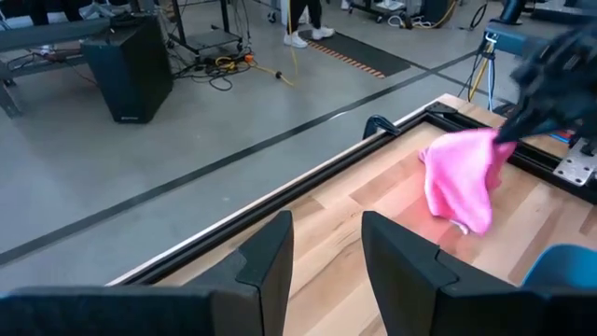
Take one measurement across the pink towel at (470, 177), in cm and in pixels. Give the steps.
Actual size ~ 13.4 cm
Edges: (423, 163), (496, 186)
Apparent size = sqrt((496 - 423)**2 + (186 - 163)**2) = 77 px
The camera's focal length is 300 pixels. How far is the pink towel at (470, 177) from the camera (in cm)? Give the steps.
Depth = focal length * actual size / apparent size = 300 * 13.4 / 77 = 52.2 cm
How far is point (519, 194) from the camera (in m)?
0.57
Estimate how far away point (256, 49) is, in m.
3.36
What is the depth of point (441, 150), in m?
0.55
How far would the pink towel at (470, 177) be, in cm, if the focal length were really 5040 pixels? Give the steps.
Depth = focal length * actual size / apparent size = 5040 * 13.4 / 77 = 877.1 cm
